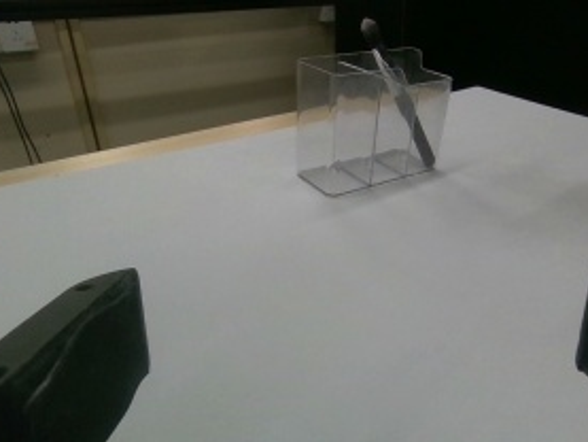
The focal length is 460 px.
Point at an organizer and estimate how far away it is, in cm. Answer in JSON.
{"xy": [370, 109], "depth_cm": 36.4}
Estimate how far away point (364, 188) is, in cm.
40.6
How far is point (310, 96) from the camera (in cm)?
36.7
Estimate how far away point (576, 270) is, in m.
0.313
